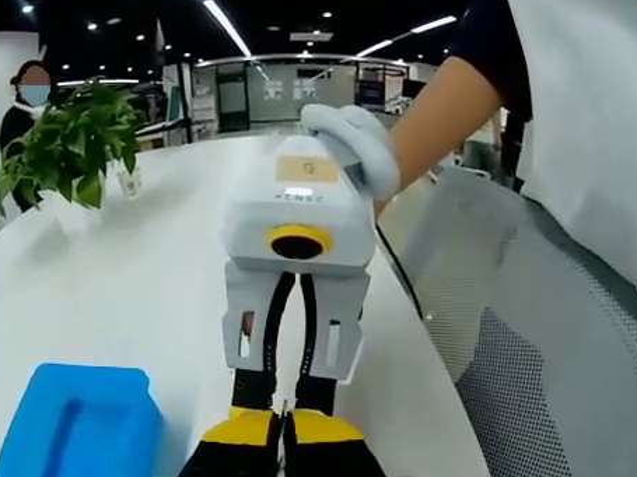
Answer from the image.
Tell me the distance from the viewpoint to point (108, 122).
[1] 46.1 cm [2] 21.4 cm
[1] 46.1 cm
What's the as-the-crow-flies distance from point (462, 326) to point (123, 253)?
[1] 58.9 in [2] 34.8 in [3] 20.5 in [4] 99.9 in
[3] 20.5 in
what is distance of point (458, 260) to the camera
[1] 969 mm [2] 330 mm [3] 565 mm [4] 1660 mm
[2] 330 mm
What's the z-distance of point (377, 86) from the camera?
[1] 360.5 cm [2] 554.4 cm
[2] 554.4 cm
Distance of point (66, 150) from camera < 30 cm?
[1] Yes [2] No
[2] No
